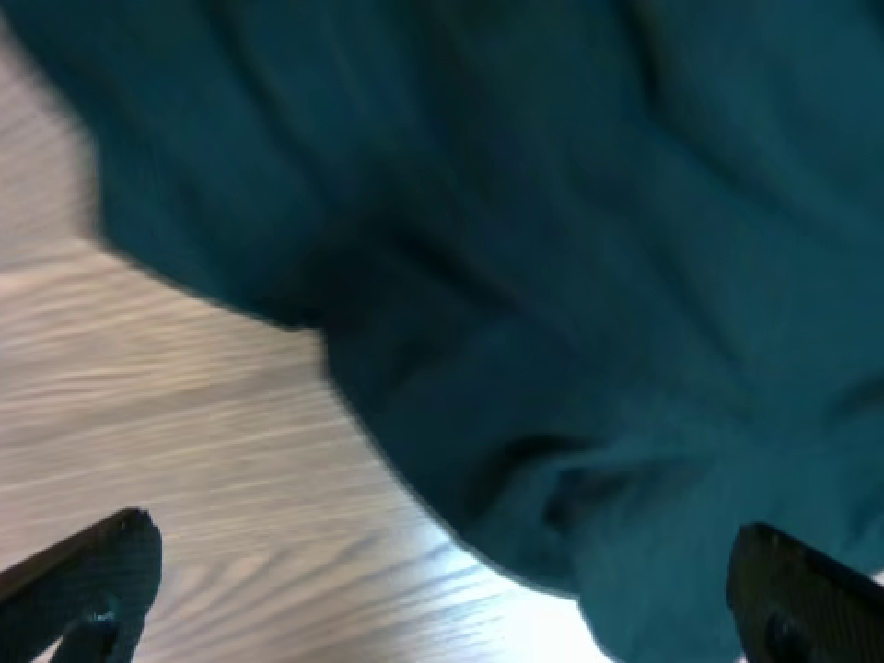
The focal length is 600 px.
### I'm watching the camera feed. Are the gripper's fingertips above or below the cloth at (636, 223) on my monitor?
below

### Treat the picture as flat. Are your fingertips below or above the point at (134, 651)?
above

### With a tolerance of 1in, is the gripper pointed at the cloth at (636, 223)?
nope

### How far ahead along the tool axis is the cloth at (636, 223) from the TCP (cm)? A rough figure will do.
14cm

